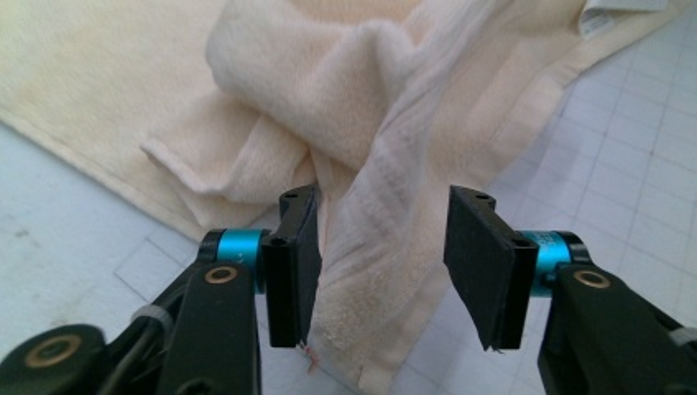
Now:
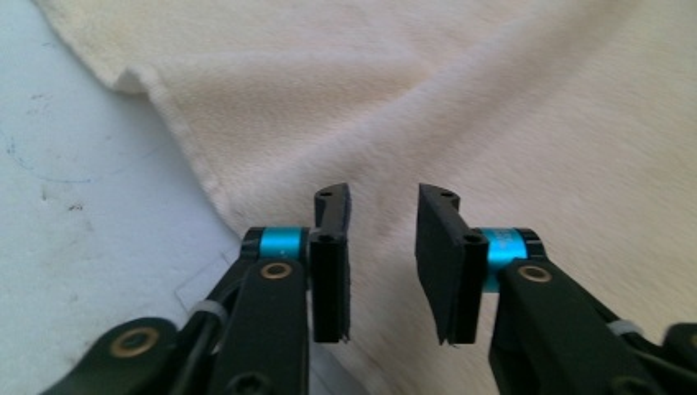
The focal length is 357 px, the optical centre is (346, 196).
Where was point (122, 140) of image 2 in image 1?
[50, 175]
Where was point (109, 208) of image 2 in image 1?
[50, 227]
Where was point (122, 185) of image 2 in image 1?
[57, 208]
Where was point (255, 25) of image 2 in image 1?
[145, 62]
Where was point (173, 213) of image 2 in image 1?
[103, 218]
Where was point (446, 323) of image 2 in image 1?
on the gripper
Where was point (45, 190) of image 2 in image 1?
out of view
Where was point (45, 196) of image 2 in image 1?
out of view
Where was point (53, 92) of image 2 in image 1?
out of view
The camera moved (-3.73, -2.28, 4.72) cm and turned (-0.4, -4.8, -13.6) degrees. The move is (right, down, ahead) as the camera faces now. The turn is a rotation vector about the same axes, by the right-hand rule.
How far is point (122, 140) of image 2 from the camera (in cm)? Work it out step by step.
Same point in image 1: (50, 175)
Lens distortion: small
Corrected for the turn = (50, 175) rotated by (0.4, 4.8, 13.6) degrees = (109, 112)
Parallax in y = 112 - 140 = -28 px
Pixels from centre = 112 - 196 = -84 px
Depth = (focal length · move down - pixels from centre · move ahead) / parallax = (357 · (-2.28) - (-84) · 4.72) / (-28) = (-813.96 - (-396.48)) / (-28) = -417.48 / (-28) = 14.9 cm
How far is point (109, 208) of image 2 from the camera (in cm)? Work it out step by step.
Same point in image 1: (50, 227)
Lens distortion: small
Corrected for the turn = (50, 227) rotated by (0.4, 4.8, 13.6) degrees = (98, 160)
Parallax in y = 160 - 208 = -48 px
Pixels from centre = 160 - 196 = -36 px
Depth = (focal length · move down - pixels from centre · move ahead) / parallax = (357 · (-2.28) - (-36) · 4.72) / (-48) = (-813.96 - (-169.92)) / (-48) = -644.04 / (-48) = 13.4 cm
